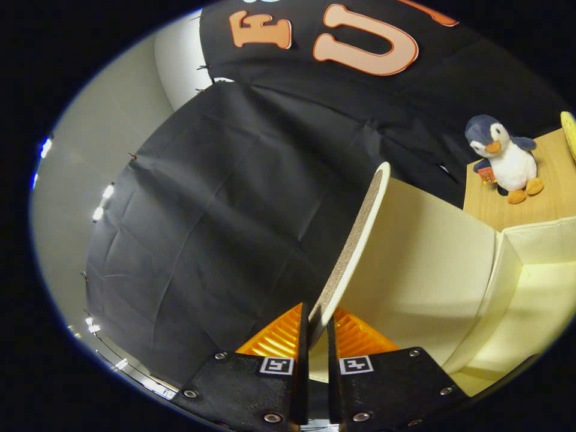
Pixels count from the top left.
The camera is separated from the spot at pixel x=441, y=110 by 41 cm.
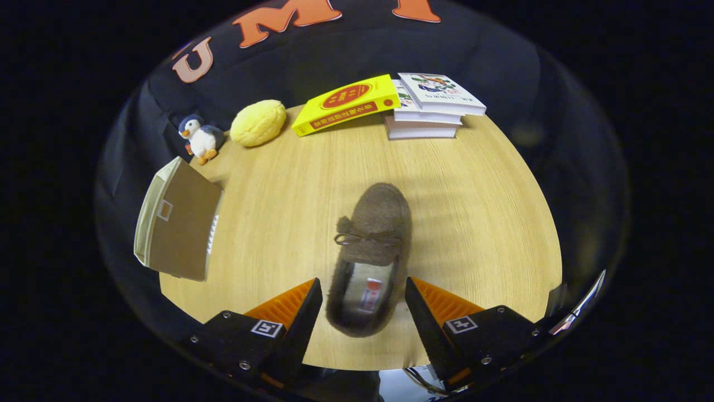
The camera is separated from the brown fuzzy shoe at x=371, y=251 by 19 cm.
